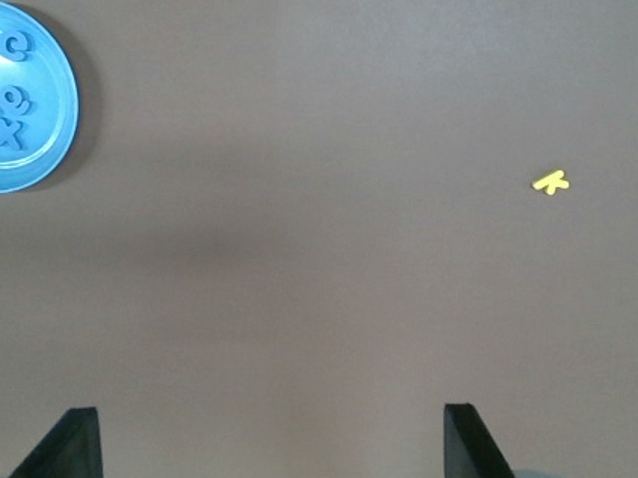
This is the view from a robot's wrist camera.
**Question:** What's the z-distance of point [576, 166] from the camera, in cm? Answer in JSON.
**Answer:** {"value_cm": 61.3}

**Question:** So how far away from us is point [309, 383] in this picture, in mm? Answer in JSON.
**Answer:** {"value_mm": 691}

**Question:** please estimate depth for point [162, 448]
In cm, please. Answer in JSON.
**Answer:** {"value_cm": 71.9}

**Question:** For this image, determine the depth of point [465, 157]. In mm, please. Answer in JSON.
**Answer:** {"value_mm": 612}

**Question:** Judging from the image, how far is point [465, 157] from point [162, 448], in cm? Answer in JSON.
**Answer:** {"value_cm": 49.5}

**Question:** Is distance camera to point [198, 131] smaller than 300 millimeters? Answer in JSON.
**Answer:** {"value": false}

